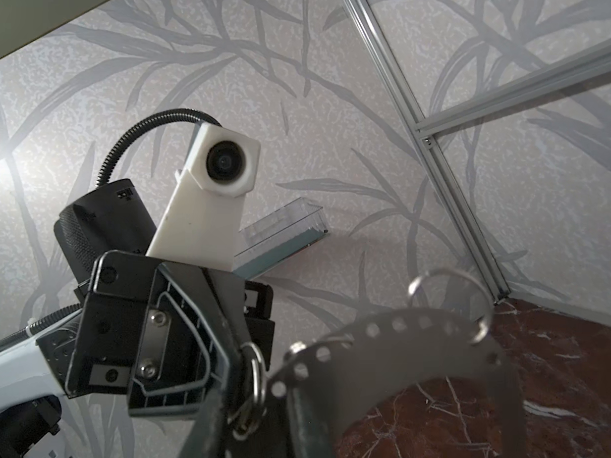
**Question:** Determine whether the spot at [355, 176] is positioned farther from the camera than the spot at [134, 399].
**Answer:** Yes.

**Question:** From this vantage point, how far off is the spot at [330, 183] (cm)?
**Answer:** 77.1 cm.

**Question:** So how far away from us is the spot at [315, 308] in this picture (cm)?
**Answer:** 77.8 cm.

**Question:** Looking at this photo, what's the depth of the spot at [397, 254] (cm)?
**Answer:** 82.1 cm.

